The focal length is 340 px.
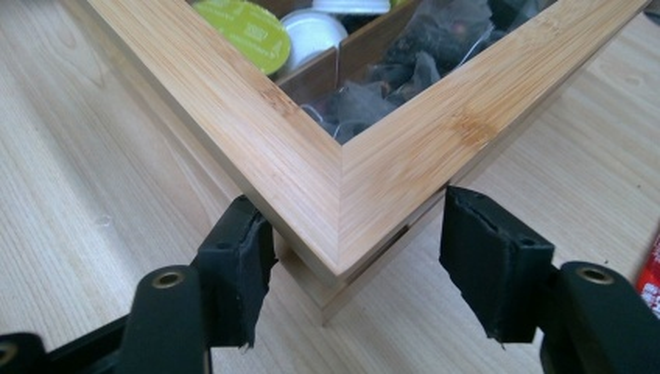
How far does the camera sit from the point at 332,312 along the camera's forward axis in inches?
6.67

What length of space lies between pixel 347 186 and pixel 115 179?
18.0 cm

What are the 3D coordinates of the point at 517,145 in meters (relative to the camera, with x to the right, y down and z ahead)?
(0.123, -0.027, 0.220)

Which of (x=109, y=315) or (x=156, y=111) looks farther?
(x=156, y=111)

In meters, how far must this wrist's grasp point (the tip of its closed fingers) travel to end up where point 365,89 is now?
0.072

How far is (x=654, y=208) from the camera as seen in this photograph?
203 mm

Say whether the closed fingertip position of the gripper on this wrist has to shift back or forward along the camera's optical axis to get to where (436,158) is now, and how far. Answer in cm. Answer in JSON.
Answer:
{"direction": "back", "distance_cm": 2.9}

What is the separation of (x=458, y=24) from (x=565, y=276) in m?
0.144

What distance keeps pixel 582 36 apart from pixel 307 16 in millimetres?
125

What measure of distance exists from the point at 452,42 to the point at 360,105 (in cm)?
6.0

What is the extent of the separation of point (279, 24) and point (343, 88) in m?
0.047

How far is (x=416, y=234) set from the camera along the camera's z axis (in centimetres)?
18.8

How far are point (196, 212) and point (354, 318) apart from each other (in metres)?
0.105

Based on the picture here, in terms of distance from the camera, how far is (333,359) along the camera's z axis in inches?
6.38

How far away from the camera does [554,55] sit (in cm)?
10.7

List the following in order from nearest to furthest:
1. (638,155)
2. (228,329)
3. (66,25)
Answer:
(228,329) < (638,155) < (66,25)

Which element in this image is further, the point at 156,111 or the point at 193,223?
the point at 156,111

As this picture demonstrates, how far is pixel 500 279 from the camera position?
71 millimetres

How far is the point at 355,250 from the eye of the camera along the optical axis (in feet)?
0.235

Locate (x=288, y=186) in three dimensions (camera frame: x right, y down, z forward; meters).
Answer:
(-0.009, 0.000, 0.077)

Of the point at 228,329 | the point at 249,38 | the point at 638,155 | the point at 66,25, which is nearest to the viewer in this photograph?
the point at 228,329

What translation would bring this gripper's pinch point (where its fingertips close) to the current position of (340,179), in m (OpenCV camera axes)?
(-0.006, -0.008, -0.034)

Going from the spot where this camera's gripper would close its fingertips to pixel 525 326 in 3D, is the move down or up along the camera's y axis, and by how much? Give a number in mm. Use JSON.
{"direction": "down", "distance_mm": 24}

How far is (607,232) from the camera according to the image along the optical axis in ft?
0.641

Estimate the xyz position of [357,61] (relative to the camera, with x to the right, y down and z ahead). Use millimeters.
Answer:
(14, -61, 166)

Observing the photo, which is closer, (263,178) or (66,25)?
(263,178)

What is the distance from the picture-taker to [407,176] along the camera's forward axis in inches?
3.17
